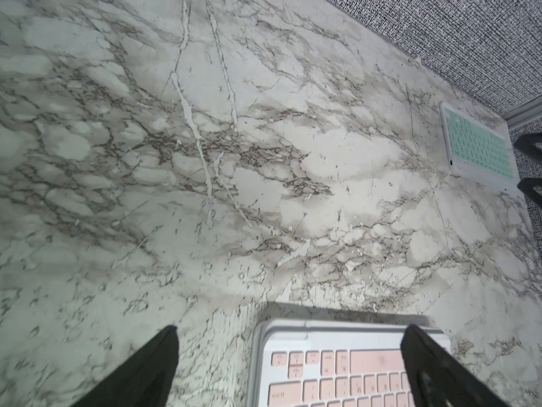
Is point [93, 84] in front of point [17, 368], as seen from the camera? Answer in JSON.
=> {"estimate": false}
Point [142, 254] vs point [266, 120], which is nearer the lens? Answer in JSON.
=> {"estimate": "point [142, 254]"}
What's the distance to point [266, 284] from the camera position? Answer in mm. Answer in JSON.
=> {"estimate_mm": 224}
In the actual world, point [142, 254] is how far from point [250, 215]? Answer in mm. Answer in JSON.
=> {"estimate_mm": 98}
